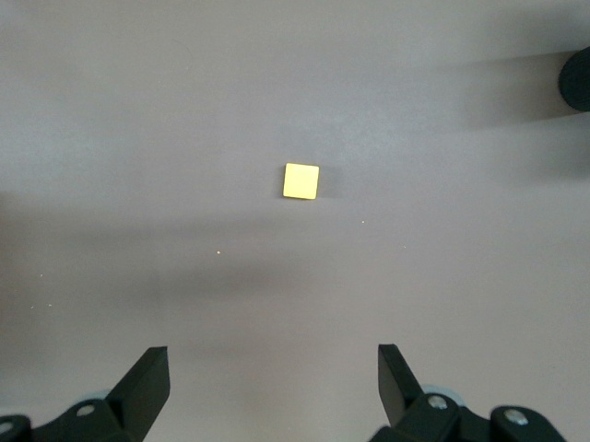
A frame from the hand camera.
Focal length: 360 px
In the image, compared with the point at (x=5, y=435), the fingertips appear higher.
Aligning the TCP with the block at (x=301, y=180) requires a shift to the right.
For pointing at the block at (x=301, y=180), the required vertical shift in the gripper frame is up.
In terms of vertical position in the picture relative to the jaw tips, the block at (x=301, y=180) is further up.
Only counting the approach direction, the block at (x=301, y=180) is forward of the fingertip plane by 0.390 m.
